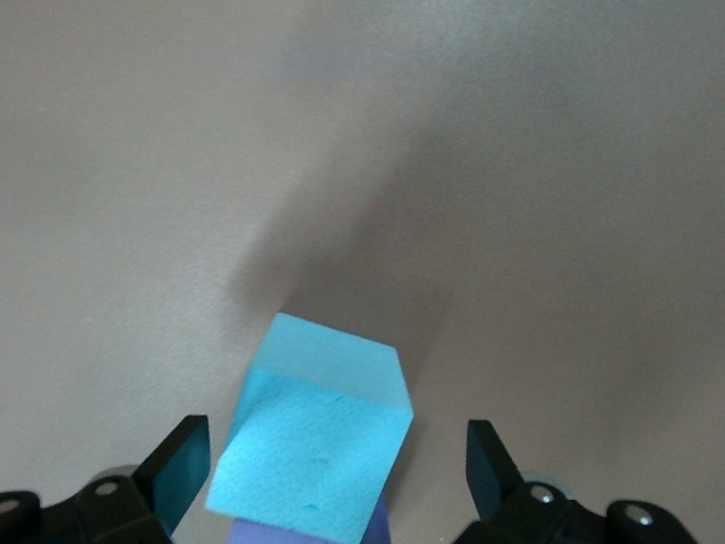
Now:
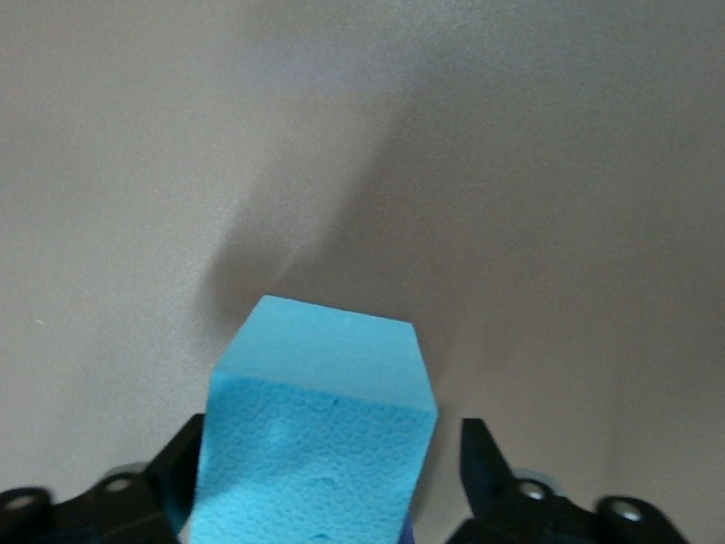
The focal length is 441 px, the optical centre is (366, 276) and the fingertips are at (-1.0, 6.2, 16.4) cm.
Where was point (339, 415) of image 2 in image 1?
[340, 409]
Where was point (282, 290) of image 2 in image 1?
[299, 303]
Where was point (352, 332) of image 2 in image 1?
[349, 349]
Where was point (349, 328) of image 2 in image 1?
[347, 346]
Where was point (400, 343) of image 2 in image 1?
[385, 362]
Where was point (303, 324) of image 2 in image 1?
[311, 339]
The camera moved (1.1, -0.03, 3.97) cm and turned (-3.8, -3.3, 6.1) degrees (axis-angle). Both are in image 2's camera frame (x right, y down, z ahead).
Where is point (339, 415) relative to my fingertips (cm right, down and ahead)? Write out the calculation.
Same point in image 1: (340, 409)
Lens distortion: small
Without the rotation = (340, 409) rotated by (3.8, 3.3, -6.1) degrees = (378, 378)
Parallax in x = 378 - 339 = 39 px
Pixels from centre = 378 - 366 = 12 px
Depth = (focal length × move right - pixels from centre × move ahead) / parallax = (441 × 1.1 - 12 × 3.97) / 39 = (485.1 - 47.64) / 39 = 437.46 / 39 = 11.2 cm
Right of the camera = (x - centre x) × depth / focal length = (339 - 366) × 11.2 / 441 = -0.7 cm
Down from the camera = (y - centre y) × depth / focal length = (415 - 276) × 11.2 / 441 = 3.5 cm
From the fingertips = (right, down, depth) - fingertips = (-0.7, 3.5, 11.2) - (-1.0, 6.2, 16.4) = (0.3, -2.7, -5.2) cm
Between the fingers? no
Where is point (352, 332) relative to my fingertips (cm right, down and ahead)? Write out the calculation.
Same point in image 1: (349, 349)
Lens distortion: small
Without the rotation = (349, 349) rotated by (3.8, 3.3, -6.1) degrees = (381, 319)
Parallax in x = 381 - 352 = 29 px
Pixels from centre = 381 - 366 = 15 px
Depth = (focal length × move right - pixels from centre × move ahead) / parallax = (441 × 1.1 - 15 × 3.97) / 29 = (485.1 - 59.55) / 29 = 425.55 / 29 = 14.7 cm
Right of the camera = (x - centre x) × depth / focal length = (352 - 366) × 14.7 / 441 = -0.5 cm
Down from the camera = (y - centre y) × depth / focal length = (332 - 276) × 14.7 / 441 = 1.9 cm
From the fingertips = (right, down, depth) - fingertips = (-0.5, 1.9, 14.7) - (-1.0, 6.2, 16.4) = (0.5, -4.3, -1.7) cm
Between the fingers? no
